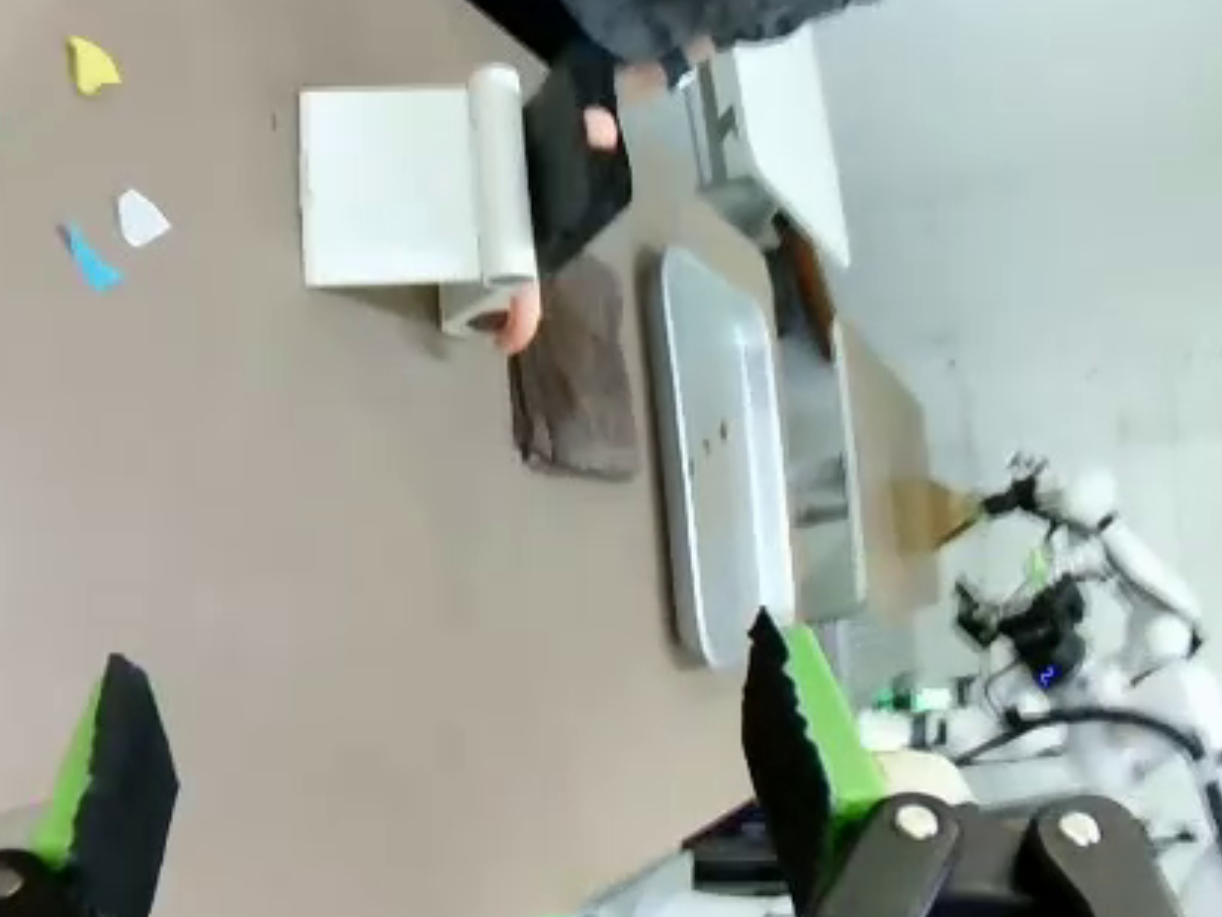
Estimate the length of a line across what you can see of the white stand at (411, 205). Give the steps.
True span ≈ 10.8 cm
Opposite edges: (304, 215), (526, 195)
Span in pixels = √((526 - 304)² + (215 - 195)²) = 223 px
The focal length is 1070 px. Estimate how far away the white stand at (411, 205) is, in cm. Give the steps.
Distance = focal length × true span / span in pixels = 1070 × 10.8 / 223 = 51.8 cm
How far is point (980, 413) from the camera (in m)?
3.792
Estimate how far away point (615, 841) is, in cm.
70.3
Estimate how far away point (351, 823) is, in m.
0.476
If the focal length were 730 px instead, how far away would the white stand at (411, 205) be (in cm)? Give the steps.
Distance = focal length × true span / span in pixels = 730 × 10.8 / 223 = 35.4 cm
